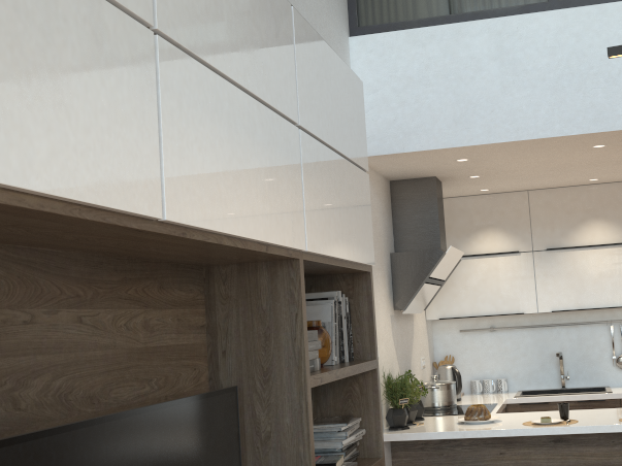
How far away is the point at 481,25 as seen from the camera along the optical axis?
504 cm

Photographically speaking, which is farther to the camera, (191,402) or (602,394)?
(602,394)

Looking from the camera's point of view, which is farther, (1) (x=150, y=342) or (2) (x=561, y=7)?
(2) (x=561, y=7)

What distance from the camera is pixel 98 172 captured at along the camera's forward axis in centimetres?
161

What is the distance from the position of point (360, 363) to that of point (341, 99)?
0.99m

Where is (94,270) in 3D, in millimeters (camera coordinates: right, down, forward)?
(-516, 91, 2234)

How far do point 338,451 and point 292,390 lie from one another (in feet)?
2.42

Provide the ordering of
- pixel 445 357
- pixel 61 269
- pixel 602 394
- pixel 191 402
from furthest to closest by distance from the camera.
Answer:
pixel 445 357
pixel 602 394
pixel 191 402
pixel 61 269

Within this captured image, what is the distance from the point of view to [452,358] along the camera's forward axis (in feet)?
23.9

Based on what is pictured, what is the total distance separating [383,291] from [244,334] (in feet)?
9.30

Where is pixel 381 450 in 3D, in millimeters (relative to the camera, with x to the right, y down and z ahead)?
(284, 877, 3675)

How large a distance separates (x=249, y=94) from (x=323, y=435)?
1501 millimetres

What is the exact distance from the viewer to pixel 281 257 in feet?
8.80

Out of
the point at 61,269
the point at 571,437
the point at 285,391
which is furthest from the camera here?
the point at 571,437

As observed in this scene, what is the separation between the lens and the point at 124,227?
1737 mm

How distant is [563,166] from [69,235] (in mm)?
4619

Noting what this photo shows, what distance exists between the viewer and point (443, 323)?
24.1 ft

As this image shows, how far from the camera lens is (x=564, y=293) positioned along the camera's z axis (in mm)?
6794

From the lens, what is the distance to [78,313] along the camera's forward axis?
2150mm

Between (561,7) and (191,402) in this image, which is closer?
(191,402)

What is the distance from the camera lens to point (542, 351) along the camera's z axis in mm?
7112

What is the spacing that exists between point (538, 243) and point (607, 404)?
1299mm

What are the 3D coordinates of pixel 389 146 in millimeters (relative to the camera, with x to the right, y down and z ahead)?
(442, -484, 5130)
